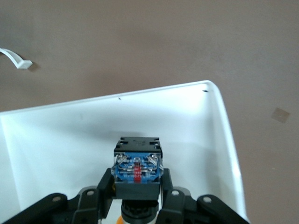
Question: quick q: the blue relay at (137, 171) under 190 millimeters from the cam? Write 1 for yes and 0 for no.
Answer: 1

Question: Estimate depth: the white drawer floor at (70, 140).
Answer: The white drawer floor at (70, 140) sits about 220 millimeters away.

Question: What is the depth value of the point at (269, 161)?
Answer: It's about 385 millimeters away.

Question: Which is the more faraway one, the point at (268, 36) or the point at (88, 54)?
Answer: The point at (88, 54), by depth.

Question: Is distance camera to the point at (165, 136) smaller than 400 millimeters? Write 1 for yes and 0 for no.
Answer: 1

